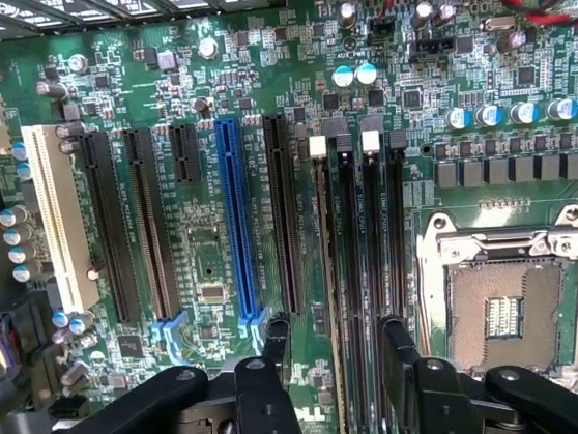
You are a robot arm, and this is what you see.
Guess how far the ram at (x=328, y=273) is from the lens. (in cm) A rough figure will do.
18 centimeters

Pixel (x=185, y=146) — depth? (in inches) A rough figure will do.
7 inches

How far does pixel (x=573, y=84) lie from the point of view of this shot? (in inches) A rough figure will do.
6 inches

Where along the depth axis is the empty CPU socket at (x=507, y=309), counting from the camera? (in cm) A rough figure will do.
18 centimeters

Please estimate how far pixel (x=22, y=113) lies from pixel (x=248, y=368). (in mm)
162 millimeters

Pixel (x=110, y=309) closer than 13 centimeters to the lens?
no

